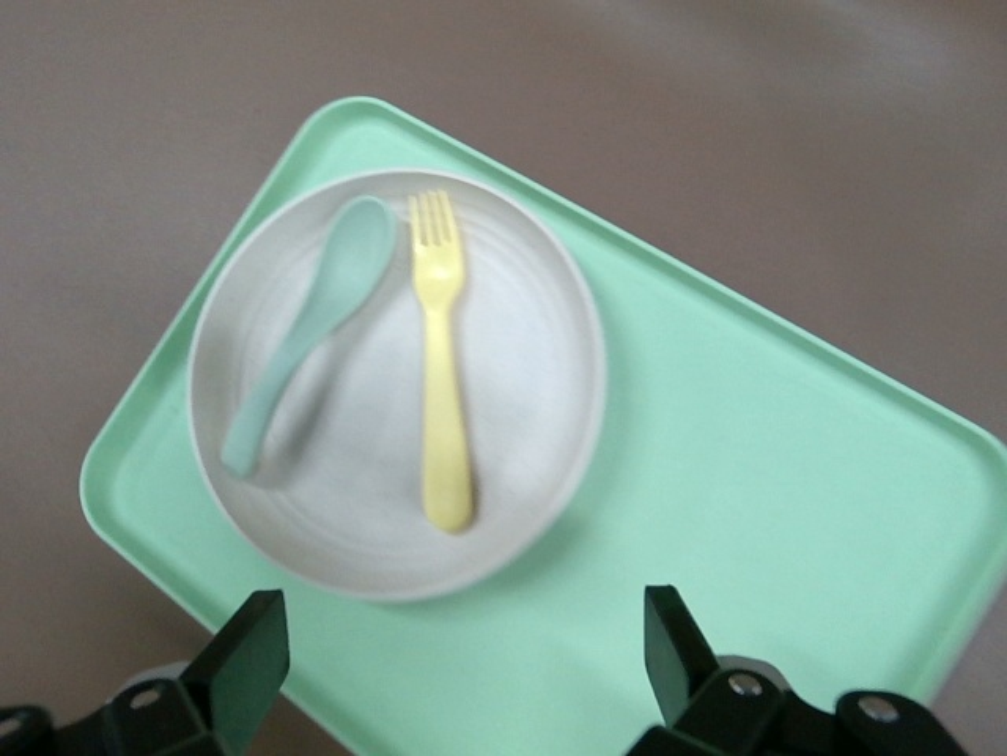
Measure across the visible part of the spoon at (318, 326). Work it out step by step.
Actual span ≈ 14.3 cm
Edge pixels: (242, 476), (382, 201)
Span in the image = √((382 - 242)² + (476 - 201)²) = 309 px
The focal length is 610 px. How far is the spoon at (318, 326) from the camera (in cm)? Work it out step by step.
Distance = focal length × actual span / span in the image = 610 × 14.3 / 309 = 28.2 cm
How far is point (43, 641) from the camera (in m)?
0.313
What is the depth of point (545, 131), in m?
0.310
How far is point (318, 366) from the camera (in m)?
0.301
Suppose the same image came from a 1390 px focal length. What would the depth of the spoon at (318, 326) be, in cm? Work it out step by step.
Distance = focal length × actual span / span in the image = 1390 × 14.3 / 309 = 64.3 cm
